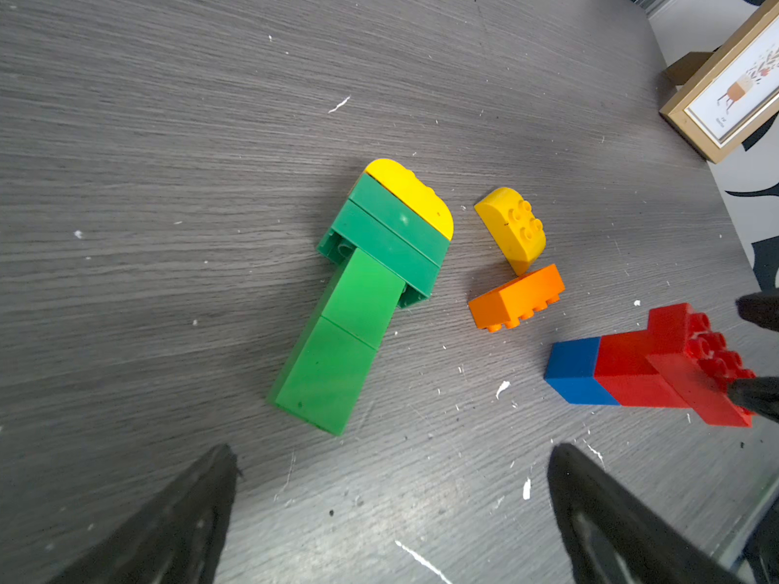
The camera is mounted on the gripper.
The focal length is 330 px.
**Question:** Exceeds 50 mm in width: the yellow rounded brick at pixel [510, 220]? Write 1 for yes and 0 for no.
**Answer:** 0

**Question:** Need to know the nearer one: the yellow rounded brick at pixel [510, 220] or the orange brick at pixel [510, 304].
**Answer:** the orange brick

